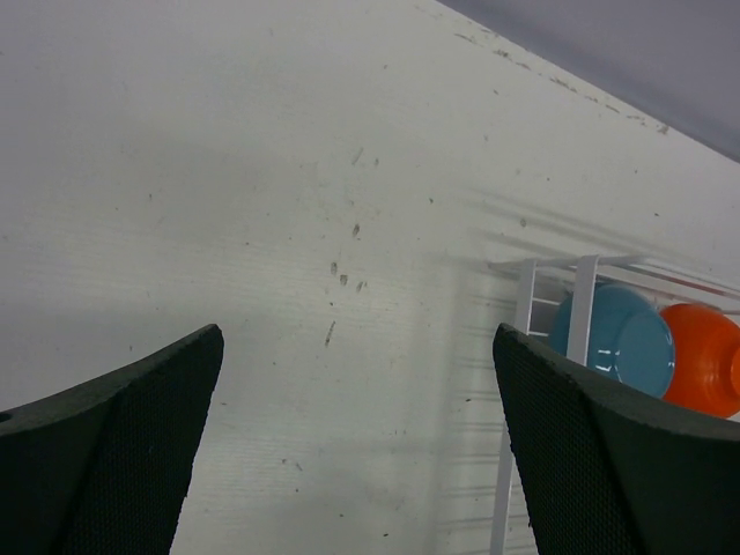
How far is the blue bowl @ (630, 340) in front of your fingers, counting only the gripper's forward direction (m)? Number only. 0.105
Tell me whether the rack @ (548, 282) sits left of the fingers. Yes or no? No.
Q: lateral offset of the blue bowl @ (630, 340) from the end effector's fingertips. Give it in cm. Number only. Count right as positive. 19.6
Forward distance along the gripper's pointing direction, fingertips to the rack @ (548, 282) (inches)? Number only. 7.6
